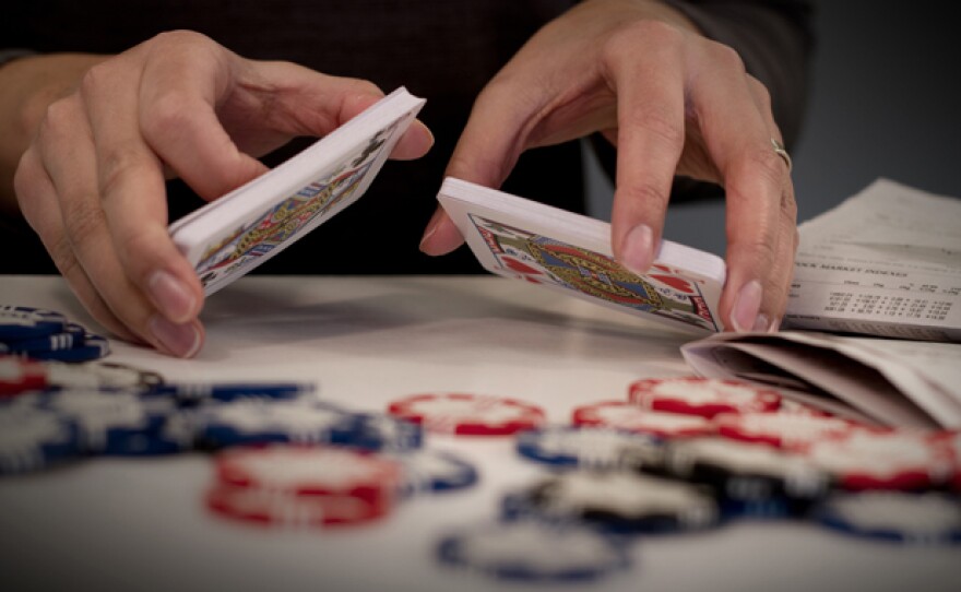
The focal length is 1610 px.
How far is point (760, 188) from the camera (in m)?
0.50
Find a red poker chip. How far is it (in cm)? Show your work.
Position in the image: (310, 472)
Edges: (216, 463), (400, 478)
Span in pixels = sqrt((400 - 216)^2 + (478 - 463)^2) = 185 px
True span ≈ 3.8 cm
Distance = focal length * true span / span in pixels = 1610 * 3.8 / 185 = 33.1 cm
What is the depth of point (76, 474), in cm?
34.5
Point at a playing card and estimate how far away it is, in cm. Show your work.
Position in the image: (582, 257)
Edges: (438, 198), (715, 305)
Span in pixels = sqrt((715 - 438)^2 + (305 - 198)^2) = 297 px
True span ≈ 9.1 cm
Distance = focal length * true span / span in pixels = 1610 * 9.1 / 297 = 49.3 cm
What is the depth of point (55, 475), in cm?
34.4
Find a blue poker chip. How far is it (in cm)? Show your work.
Position in the image: (535, 552)
Edges: (437, 547), (629, 558)
Span in pixels = sqrt((629 - 437)^2 + (558 - 547)^2) = 192 px
True span ≈ 3.7 cm
Distance = focal length * true span / span in pixels = 1610 * 3.7 / 192 = 31.0 cm
